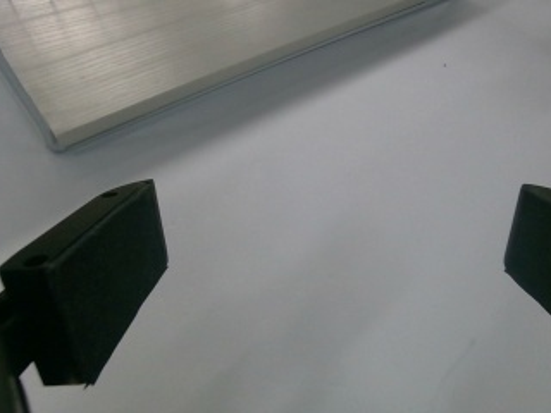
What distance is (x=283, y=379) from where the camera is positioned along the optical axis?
15.5 centimetres

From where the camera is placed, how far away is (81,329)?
6.7 centimetres

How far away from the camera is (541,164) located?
0.770 ft

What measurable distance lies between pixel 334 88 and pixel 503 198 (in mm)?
136

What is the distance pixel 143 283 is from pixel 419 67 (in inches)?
11.05

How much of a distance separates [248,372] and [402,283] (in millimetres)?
84

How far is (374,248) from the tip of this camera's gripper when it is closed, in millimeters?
92

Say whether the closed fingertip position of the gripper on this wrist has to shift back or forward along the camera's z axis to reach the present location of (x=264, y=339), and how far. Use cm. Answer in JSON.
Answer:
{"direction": "forward", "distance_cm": 5.5}

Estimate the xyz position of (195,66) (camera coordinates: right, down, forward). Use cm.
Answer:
(-5.2, -9.2, 25.1)

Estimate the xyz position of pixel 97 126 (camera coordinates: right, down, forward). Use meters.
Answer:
(-0.100, -0.045, 0.221)

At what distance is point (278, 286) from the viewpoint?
0.180m

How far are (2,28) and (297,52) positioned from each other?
0.197 m

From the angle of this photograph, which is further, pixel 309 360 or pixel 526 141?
pixel 526 141

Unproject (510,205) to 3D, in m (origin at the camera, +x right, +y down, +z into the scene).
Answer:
(0.142, -0.001, 0.213)

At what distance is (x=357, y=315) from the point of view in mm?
172

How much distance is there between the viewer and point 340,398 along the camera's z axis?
15.1cm

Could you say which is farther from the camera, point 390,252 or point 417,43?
point 417,43

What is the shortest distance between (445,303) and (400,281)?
0.024 metres

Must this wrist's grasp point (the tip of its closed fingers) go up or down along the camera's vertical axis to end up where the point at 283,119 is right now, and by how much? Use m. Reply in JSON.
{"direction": "up", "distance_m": 0.059}

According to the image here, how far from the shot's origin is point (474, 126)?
0.253m

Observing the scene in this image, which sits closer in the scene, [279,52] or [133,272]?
[133,272]

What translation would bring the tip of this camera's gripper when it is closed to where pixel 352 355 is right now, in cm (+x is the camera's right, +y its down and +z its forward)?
(1.4, 6.3, 5.1)

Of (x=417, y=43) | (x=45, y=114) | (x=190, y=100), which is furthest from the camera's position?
(x=417, y=43)

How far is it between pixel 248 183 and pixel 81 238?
0.486ft

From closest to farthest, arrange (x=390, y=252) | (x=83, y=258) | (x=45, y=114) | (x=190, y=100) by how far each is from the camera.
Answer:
(x=83, y=258) → (x=390, y=252) → (x=45, y=114) → (x=190, y=100)

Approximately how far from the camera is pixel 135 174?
21.6 centimetres

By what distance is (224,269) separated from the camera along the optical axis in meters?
0.184
